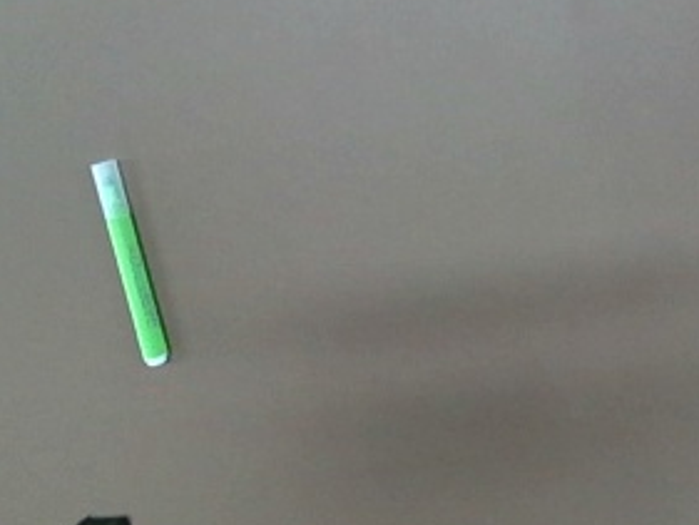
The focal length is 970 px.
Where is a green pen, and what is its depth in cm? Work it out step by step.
Pixel: (108, 172)
Edges: (103, 163), (159, 365)
Apparent span = √((159 − 103)² + (365 − 163)²) = 210 px
True span ≈ 13.1 cm
Depth = focal length × true span / apparent span = 970 × 13.1 / 210 = 60.5 cm
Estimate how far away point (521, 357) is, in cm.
59.8
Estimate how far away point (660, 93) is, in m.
0.574
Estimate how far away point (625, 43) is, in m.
0.571
